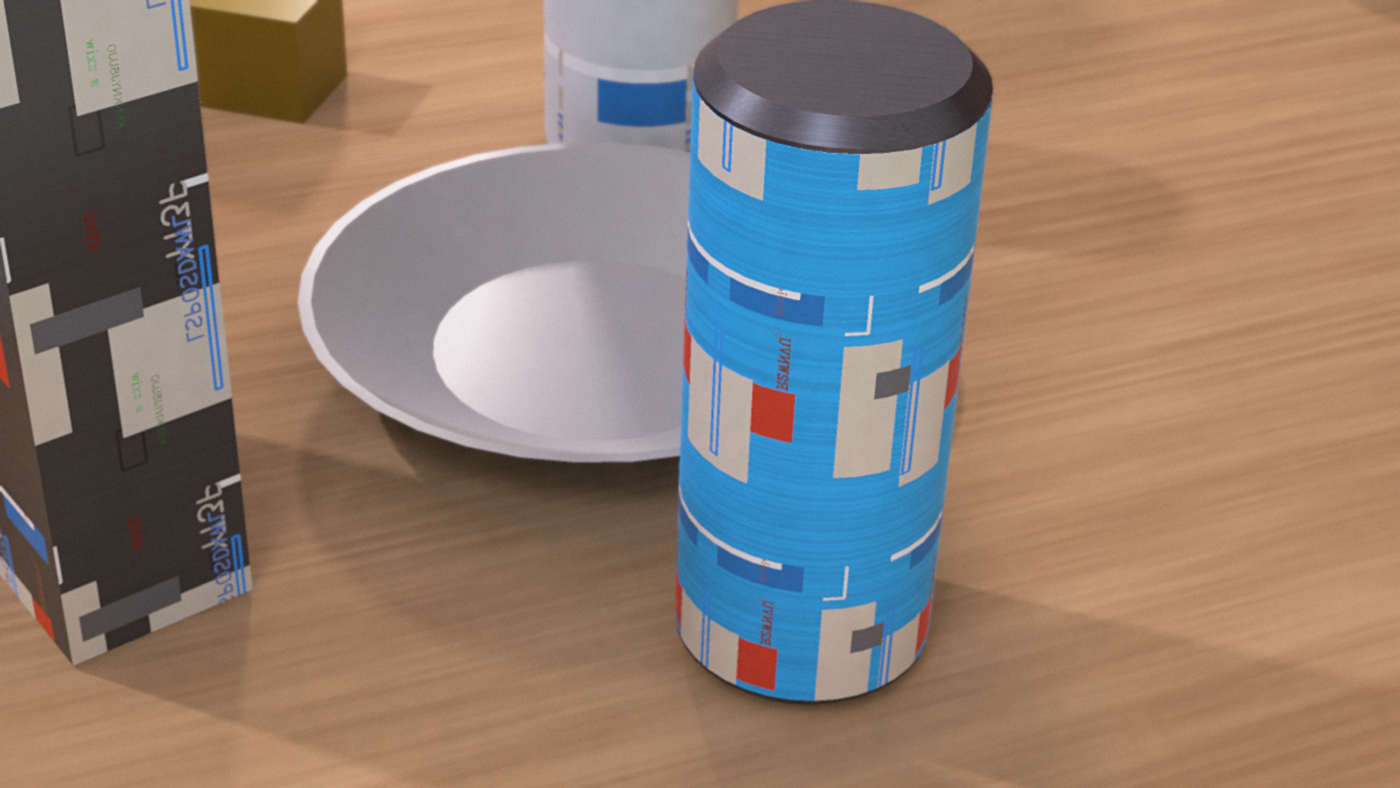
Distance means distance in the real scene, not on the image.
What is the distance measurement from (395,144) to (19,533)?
0.214 m

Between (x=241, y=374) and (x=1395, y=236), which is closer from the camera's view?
(x=241, y=374)

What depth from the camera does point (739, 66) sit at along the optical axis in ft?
1.282

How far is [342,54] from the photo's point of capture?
0.664 meters

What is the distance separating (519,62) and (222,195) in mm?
112

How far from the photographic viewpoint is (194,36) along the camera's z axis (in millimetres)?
638

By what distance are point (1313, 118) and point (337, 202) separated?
0.944 feet

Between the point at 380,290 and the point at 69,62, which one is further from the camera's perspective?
the point at 380,290

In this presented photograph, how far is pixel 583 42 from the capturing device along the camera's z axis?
0.598 meters

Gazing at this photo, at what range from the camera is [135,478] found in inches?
17.43

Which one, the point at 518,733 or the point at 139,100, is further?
the point at 518,733

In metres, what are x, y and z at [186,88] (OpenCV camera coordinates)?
(-0.093, -0.055, 0.407)

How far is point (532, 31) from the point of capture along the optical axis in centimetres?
69.8

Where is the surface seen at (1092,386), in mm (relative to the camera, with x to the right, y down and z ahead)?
(96, -2, 550)

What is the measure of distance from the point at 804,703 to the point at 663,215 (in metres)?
0.178

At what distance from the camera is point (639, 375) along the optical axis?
0.541 meters

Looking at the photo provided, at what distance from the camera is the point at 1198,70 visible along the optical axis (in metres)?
0.691

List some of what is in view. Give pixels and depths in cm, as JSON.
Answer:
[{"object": "cube", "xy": [268, 55], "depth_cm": 63.5}]
